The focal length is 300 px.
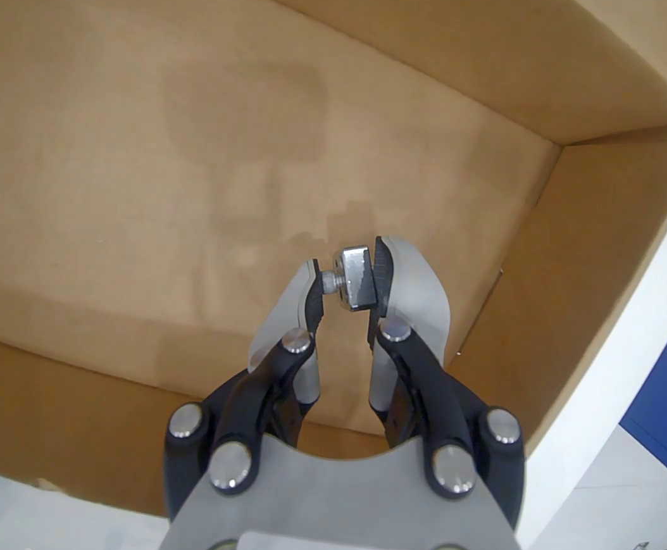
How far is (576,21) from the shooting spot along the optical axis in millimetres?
80

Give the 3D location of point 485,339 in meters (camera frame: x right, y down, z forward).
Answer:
(0.087, 0.036, 0.173)

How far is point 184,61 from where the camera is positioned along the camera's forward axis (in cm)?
12.1

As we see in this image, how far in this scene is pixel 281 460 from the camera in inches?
2.48

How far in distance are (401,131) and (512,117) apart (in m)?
0.055

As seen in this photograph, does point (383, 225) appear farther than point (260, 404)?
Yes

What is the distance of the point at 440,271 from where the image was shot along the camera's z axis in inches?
6.71

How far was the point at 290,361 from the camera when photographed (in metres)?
0.085

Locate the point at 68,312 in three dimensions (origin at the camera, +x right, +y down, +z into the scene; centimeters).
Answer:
(-13.5, 2.0, 15.1)

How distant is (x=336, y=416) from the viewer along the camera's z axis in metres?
0.194

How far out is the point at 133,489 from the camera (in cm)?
12.6

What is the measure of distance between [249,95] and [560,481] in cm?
38.0

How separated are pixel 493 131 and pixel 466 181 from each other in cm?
2.8

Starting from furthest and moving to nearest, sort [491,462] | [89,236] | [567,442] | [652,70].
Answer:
[567,442] → [89,236] → [652,70] → [491,462]

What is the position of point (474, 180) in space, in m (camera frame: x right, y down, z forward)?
(0.075, -0.050, 0.155)

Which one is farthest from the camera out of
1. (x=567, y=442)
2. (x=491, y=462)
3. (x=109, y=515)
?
(x=567, y=442)

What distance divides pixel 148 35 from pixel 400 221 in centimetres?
14.1

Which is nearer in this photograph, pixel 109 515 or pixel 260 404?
pixel 260 404

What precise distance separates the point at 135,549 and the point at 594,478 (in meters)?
1.861

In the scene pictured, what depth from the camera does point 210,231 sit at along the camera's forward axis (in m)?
0.147

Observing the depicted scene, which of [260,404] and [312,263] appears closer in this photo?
[260,404]

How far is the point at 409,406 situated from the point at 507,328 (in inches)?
4.39

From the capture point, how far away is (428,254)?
166 millimetres
